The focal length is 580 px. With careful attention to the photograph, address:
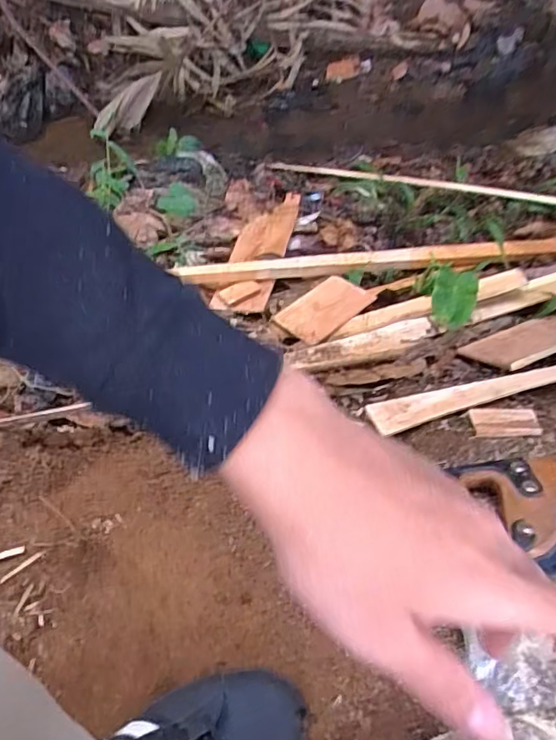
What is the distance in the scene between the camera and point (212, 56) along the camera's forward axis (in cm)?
192.1

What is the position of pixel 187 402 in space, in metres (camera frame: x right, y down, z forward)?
(-0.030, 0.011, 0.192)

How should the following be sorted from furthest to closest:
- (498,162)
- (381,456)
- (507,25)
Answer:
(507,25) > (498,162) > (381,456)

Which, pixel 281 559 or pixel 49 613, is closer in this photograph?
pixel 281 559

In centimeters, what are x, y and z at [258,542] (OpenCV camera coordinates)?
(-1.9, 16.9, 56.5)

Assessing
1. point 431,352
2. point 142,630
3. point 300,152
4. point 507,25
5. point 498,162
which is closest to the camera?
point 142,630

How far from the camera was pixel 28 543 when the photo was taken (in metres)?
0.585

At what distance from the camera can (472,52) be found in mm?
2096

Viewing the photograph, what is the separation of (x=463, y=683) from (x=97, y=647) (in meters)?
0.399

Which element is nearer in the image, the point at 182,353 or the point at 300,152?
the point at 182,353

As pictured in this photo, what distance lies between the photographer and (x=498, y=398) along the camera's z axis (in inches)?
27.64

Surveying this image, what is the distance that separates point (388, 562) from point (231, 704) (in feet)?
1.065

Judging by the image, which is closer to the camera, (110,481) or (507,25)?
(110,481)

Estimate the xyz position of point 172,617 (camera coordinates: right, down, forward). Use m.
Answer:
(-0.096, 0.227, 0.528)

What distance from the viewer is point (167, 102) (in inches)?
77.14

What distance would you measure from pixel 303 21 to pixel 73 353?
7.155ft

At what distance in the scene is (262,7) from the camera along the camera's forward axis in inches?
76.66

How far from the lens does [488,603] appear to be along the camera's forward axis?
212mm

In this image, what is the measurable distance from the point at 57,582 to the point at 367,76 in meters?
2.030

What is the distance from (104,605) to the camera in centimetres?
53.5

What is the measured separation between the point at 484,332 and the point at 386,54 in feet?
5.141

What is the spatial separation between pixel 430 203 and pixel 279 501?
3.930ft

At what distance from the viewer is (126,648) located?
51.8cm
